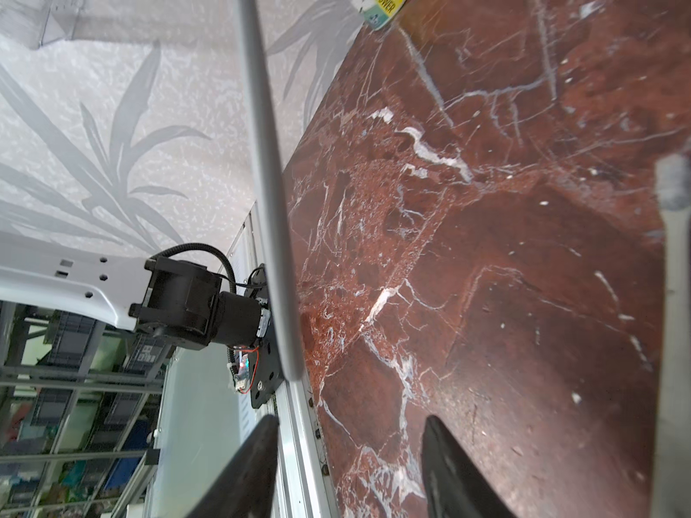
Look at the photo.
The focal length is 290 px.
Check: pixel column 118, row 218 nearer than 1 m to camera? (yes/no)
yes
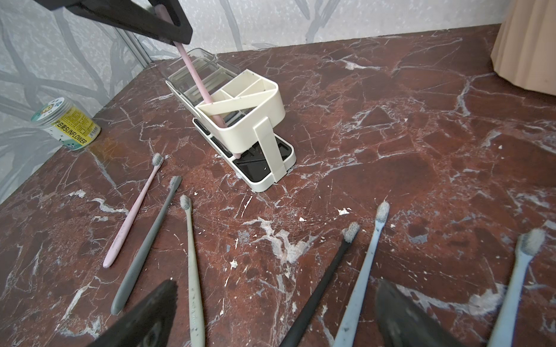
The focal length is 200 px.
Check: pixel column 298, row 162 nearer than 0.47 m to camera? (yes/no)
yes
